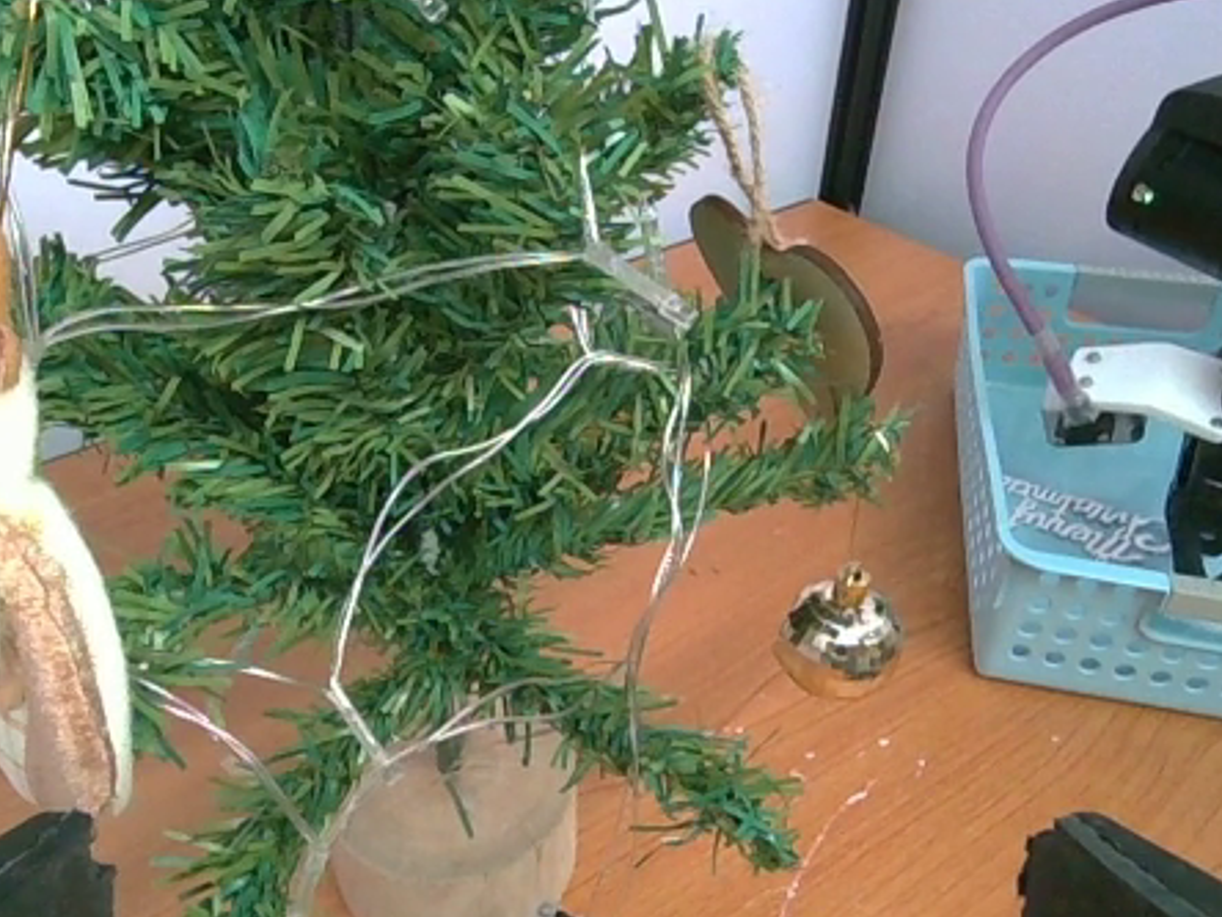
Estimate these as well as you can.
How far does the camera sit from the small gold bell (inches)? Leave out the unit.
12.8

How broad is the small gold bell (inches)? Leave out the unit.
1.5

